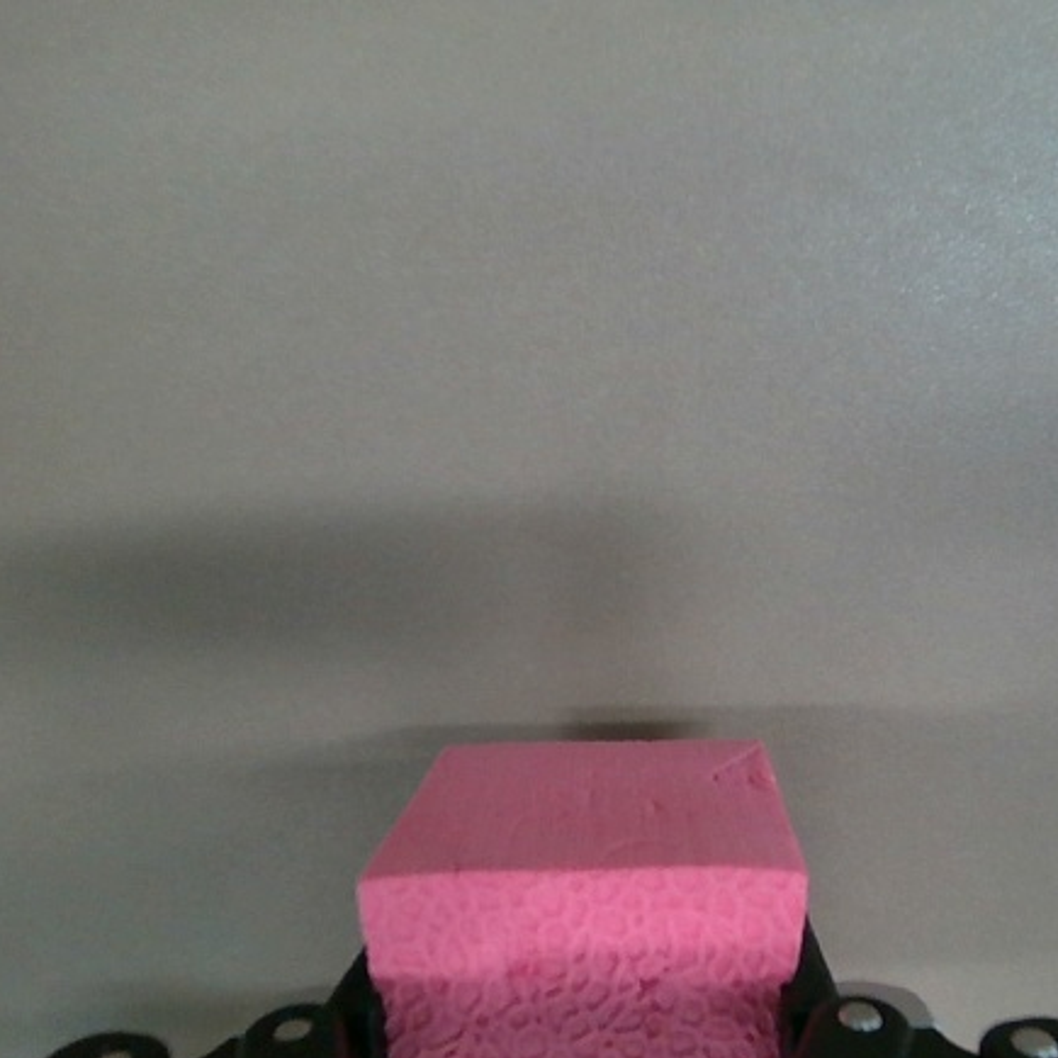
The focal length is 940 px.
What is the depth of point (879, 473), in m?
0.195
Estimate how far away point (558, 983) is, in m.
0.122
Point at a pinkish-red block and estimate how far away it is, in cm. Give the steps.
Location: (582, 910)
Endpoints: (370, 954), (796, 954)
Size in pixels = 796 - 370 = 426 px
Physical size ≈ 5.6 cm
Depth = focal length · physical size / size in pixels = 940 · 5.6 / 426 = 12.4 cm
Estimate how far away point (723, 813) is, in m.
0.143
